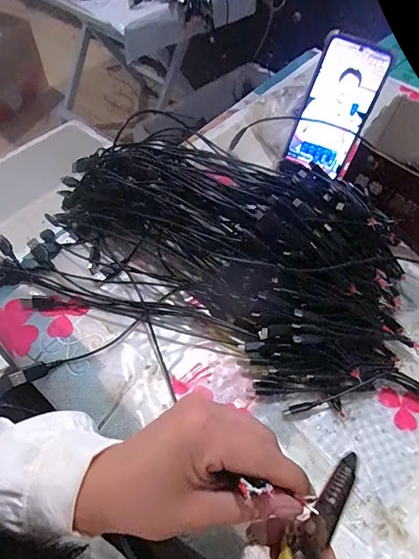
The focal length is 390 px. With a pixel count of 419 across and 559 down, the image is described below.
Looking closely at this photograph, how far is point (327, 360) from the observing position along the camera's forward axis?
0.371 meters

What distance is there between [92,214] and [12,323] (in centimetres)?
15.0

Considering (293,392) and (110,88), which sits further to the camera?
(110,88)

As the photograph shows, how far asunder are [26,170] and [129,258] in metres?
0.595

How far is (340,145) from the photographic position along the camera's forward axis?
468 millimetres

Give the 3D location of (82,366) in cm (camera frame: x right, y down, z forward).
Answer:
(-12.7, 8.8, 39.0)

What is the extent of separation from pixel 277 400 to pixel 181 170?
9.70 inches

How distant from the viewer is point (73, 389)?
1.254 feet

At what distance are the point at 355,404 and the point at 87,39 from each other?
56.67 inches

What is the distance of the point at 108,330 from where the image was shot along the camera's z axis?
1.343 ft

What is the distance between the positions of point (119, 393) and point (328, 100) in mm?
398

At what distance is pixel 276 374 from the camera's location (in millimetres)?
374

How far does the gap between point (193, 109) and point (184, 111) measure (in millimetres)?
30

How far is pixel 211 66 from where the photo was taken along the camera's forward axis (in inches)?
43.93

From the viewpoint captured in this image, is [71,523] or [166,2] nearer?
[71,523]

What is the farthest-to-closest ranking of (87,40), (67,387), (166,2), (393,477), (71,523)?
(87,40)
(166,2)
(67,387)
(393,477)
(71,523)

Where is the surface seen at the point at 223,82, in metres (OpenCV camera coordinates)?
(0.044, -0.596, 1.179)

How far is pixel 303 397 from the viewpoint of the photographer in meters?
0.371

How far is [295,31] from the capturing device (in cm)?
113.0

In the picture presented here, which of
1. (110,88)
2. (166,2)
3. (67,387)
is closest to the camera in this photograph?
(67,387)

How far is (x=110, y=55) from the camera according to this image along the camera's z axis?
138.8 cm

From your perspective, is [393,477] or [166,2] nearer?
[393,477]

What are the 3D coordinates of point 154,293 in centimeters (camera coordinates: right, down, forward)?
(-6.1, 1.6, 43.1)
